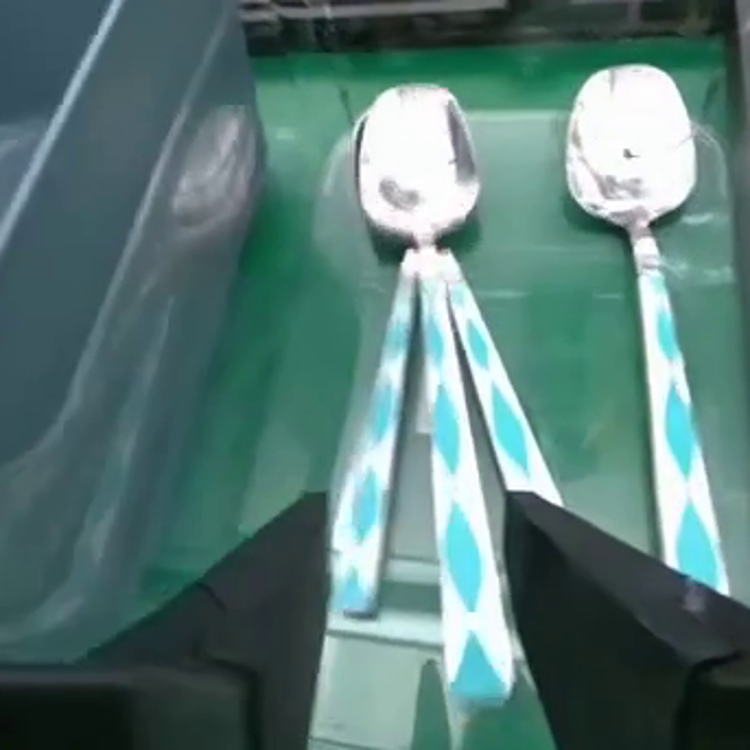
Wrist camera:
Coming at the teal-and-white diamond handle located at (689, 538) from the side nearest the gripper: is that from the left or right in the image?
left
Working leftmost-first in the camera view, which should be grasped before the other, the teal-and-white diamond handle located at (689, 538) or the teal-and-white patterned handle located at (477, 641)?
the teal-and-white patterned handle
